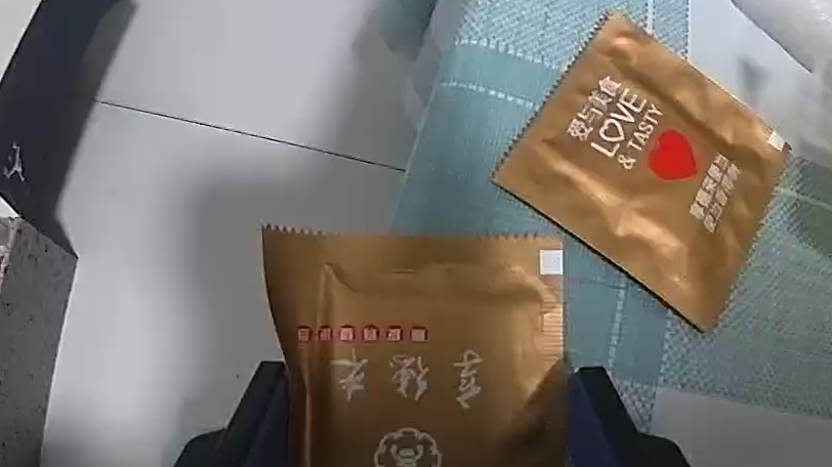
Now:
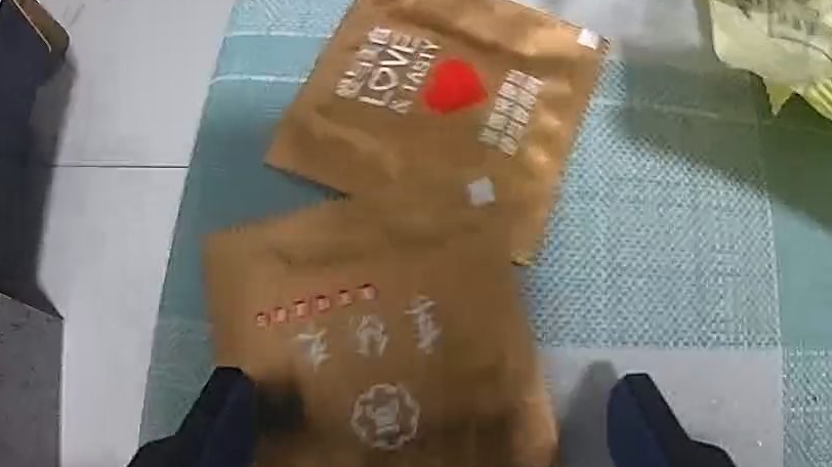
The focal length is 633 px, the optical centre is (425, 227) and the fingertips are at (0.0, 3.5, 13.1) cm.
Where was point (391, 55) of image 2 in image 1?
[619, 110]
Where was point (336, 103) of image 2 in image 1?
[567, 142]
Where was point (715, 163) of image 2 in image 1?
out of view
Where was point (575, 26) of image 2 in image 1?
[767, 125]
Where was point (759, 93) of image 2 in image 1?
out of view
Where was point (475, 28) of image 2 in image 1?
[690, 103]
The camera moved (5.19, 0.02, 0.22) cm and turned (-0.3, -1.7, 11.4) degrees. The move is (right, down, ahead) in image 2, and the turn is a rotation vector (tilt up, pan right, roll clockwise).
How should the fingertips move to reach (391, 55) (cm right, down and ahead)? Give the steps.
Same point in image 1: (619, 110)
Lens distortion: small
Corrected for the turn = (619, 110) rotated by (0.3, 1.7, -11.4) degrees = (612, 67)
Parallax in x = 612 - 391 = 221 px
Pixels from centre = 612 - 425 = 187 px
Depth = (focal length * move right - pixels from centre * move ahead) / parallax = (633 * 5.19 - 187 * 0.22) / 221 = (3285.27 - 41.14) / 221 = 3244.13 / 221 = 14.7 cm
Right of the camera = (x - centre x) * depth / focal length = (391 - 425) * 14.7 / 633 = -0.8 cm
Down from the camera = (y - centre y) * depth / focal length = (55 - 227) * 14.7 / 633 = -4.0 cm
Offset = (right, down, depth) - fingertips = (-0.8, -4.0, 14.7) - (0.0, 3.5, 13.1) = (-0.8, -7.5, 1.6) cm
If I closed now, would that point be between the fingertips? no
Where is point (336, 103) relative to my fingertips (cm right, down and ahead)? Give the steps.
Same point in image 1: (567, 142)
Lens distortion: small
Corrected for the turn = (567, 142) rotated by (0.3, 1.7, -11.4) degrees = (567, 110)
Parallax in x = 567 - 336 = 231 px
Pixels from centre = 567 - 425 = 142 px
Depth = (focal length * move right - pixels from centre * move ahead) / parallax = (633 * 5.19 - 142 * 0.22) / 231 = (3285.27 - 31.24) / 231 = 3254.03 / 231 = 14.1 cm
Right of the camera = (x - centre x) * depth / focal length = (336 - 425) * 14.1 / 633 = -2.0 cm
Down from the camera = (y - centre y) * depth / focal length = (103 - 227) * 14.1 / 633 = -2.8 cm
Offset = (right, down, depth) - fingertips = (-2.0, -2.8, 14.1) - (0.0, 3.5, 13.1) = (-2.0, -6.3, 1.0) cm
If I closed now, would that point be between the fingertips? no
